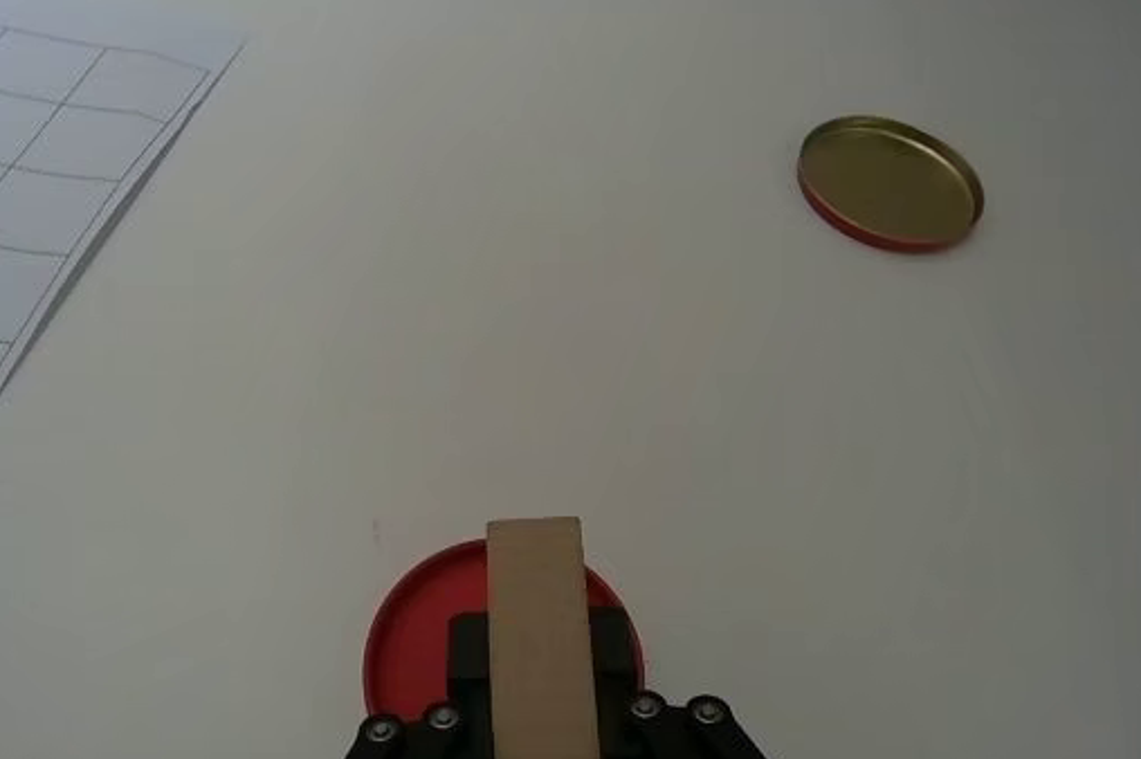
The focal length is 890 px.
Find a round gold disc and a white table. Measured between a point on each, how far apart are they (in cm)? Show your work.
Round gold disc: pixel (888, 180), depth ~ 32.0 cm
White table: pixel (540, 319), depth ~ 27.4 cm
Offset in the image plane ~ 14.0 cm
Depth offset = 32.0 - 27.4 = 4.6 cm
Straight-line distance = sqrt(offset in the image plane**2 + depth offset**2) = sqrt(14.0**2 + 4.6**2) = 14.7 cm
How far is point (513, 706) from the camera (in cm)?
15.4
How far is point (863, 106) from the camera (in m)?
0.346
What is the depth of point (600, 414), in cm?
25.7
